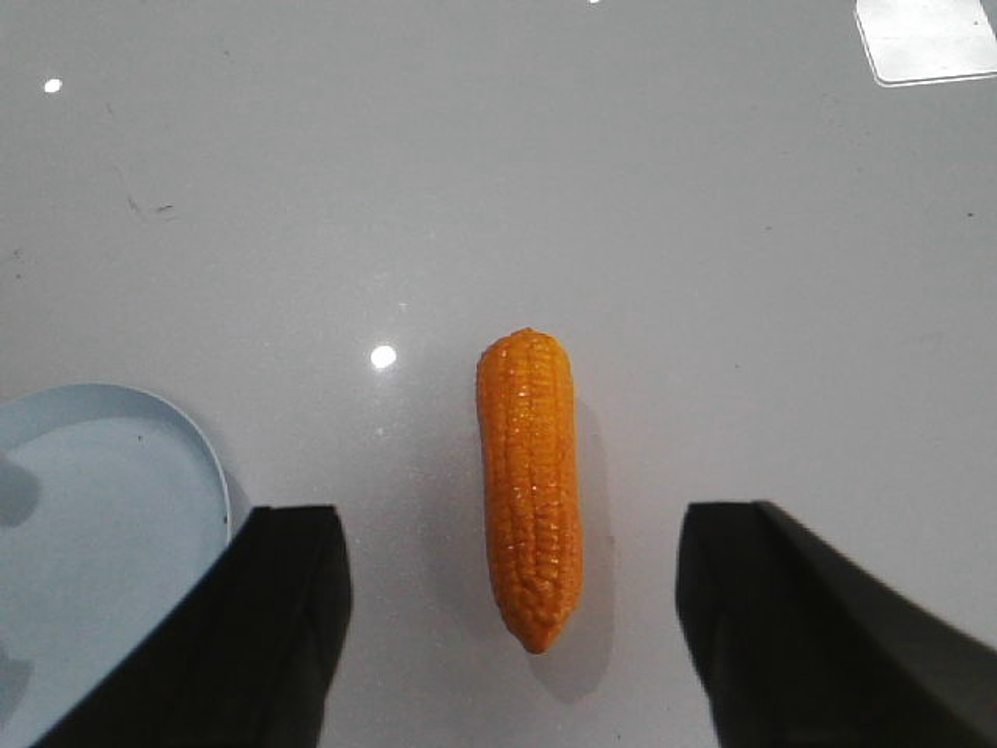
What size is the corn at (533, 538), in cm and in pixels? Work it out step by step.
Real size: about 13.5 cm
Endpoints: (521, 331), (541, 651)
Size in the image = sqrt((541 - 521)^2 + (651 - 331)^2) = 321 px
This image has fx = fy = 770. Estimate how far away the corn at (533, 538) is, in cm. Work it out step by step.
Depth = focal length * real size / size in the image = 770 * 13.5 / 321 = 32.4 cm
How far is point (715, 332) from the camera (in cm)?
38.1
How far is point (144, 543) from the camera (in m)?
0.363
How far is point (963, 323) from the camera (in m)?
0.367
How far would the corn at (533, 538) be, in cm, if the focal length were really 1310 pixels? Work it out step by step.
Depth = focal length * real size / size in the image = 1310 * 13.5 / 321 = 55.1 cm
